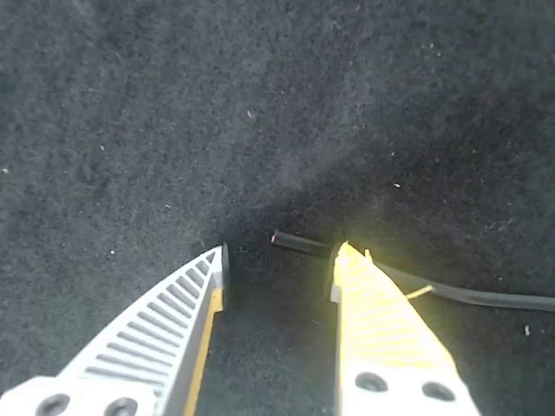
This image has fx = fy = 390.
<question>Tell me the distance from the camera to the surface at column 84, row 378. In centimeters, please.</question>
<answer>Approx. 7.3 cm.</answer>
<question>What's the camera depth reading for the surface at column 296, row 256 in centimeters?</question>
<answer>Approx. 11.5 cm.</answer>
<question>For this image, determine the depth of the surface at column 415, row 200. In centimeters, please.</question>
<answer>Approx. 11.1 cm.</answer>
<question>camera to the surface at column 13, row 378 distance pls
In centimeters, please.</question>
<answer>Approx. 12.7 cm.</answer>
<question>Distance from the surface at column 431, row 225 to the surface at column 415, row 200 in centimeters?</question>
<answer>Approx. 0.9 cm.</answer>
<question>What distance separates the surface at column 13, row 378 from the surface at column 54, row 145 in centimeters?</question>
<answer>Approx. 7.8 cm.</answer>
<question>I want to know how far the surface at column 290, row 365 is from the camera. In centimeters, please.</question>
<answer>Approx. 12.3 cm.</answer>
